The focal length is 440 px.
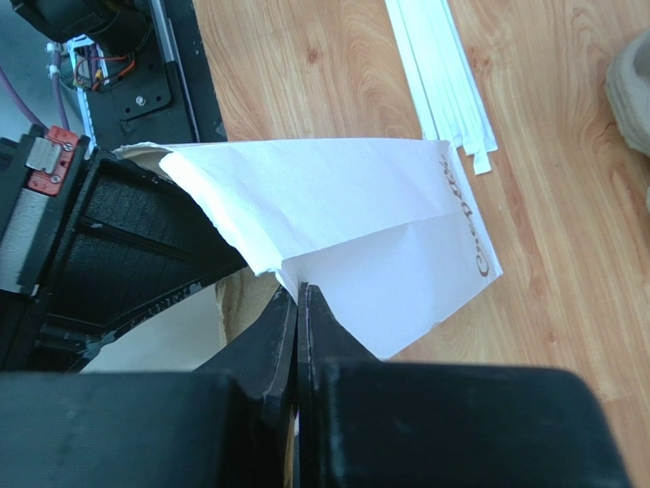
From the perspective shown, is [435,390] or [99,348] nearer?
[435,390]

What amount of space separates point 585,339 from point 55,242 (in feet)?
1.478

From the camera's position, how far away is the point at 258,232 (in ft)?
0.445

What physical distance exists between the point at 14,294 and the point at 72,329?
2.4 cm

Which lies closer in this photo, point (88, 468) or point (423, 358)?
point (88, 468)

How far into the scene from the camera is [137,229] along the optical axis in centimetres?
15.5

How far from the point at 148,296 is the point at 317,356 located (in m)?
0.100

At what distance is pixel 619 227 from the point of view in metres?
0.424

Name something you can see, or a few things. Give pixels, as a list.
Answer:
- white paper bag [358,214]

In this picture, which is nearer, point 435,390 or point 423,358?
point 435,390

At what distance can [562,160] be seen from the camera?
0.433 metres

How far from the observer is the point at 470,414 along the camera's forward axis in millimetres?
32

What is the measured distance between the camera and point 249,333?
98 millimetres

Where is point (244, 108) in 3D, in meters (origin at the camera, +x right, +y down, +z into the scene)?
(-0.090, -0.151, 0.480)

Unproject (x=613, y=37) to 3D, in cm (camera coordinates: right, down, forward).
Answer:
(27.4, -19.7, 43.0)

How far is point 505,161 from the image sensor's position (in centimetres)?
44.0

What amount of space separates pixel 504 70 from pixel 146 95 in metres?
0.387

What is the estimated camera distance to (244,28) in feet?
1.586
